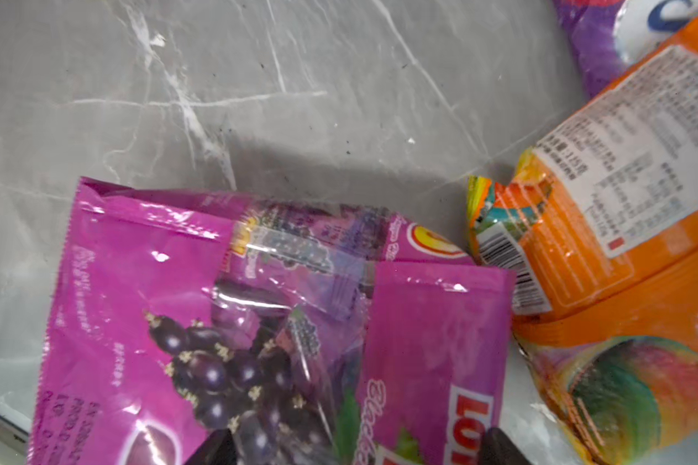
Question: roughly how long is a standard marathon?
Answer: about 42.2 km

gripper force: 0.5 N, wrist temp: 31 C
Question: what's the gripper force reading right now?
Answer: 0.5 N

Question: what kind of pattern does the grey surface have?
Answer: white marble-like veins

Question: Tell me the distance from the viewpoint to the grape packet at column 275, row 352. In m, please. Reply in plain English.
Answer: Close to 0.121 m.

Question: Determine whether the grape packet at column 275, row 352 is positioned to the right of the gripper in the frame. (yes/no)
Answer: No

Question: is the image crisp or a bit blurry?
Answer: a bit blurry

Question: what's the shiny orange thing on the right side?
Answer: a snack or candy packet

